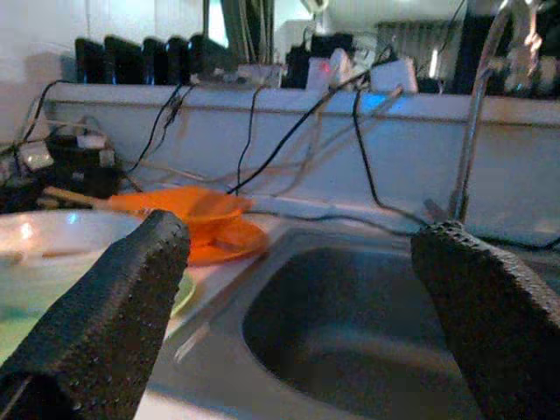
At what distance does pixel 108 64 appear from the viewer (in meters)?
0.752

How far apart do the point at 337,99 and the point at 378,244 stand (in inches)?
9.56

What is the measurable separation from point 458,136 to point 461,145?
1.5 centimetres

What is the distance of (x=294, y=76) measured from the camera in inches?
25.88

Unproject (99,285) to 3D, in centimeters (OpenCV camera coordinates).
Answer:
(-3.2, 1.4, 6.2)

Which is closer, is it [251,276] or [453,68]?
[251,276]

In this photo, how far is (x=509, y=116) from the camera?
49.7 cm

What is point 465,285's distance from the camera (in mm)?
77

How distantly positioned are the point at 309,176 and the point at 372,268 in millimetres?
198

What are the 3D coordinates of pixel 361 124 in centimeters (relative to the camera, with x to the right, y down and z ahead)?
(13.3, -13.4, 57.4)

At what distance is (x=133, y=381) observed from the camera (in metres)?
0.066

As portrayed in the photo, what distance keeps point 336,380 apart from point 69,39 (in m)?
0.921

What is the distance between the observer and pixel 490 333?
0.229 ft

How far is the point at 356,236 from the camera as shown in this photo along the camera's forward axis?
573 mm

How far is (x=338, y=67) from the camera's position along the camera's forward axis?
0.582 metres

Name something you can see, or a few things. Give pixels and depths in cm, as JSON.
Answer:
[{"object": "faucet", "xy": [476, 113], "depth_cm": 48.1}, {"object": "basin", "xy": [349, 332], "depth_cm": 53.8}]

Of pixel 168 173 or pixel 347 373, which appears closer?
pixel 347 373

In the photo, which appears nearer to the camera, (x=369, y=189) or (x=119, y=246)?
(x=119, y=246)
